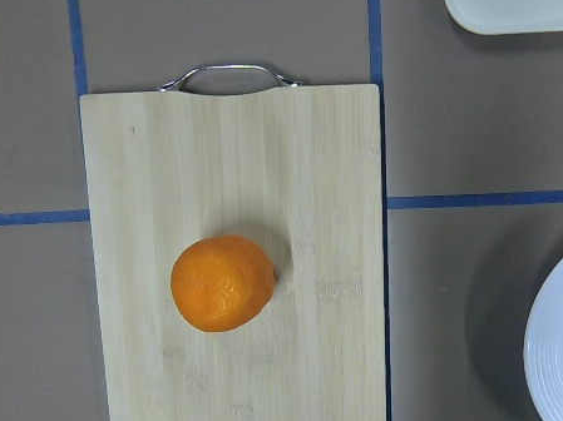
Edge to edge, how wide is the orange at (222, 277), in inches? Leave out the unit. 3.0
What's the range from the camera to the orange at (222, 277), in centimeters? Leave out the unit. 41.9
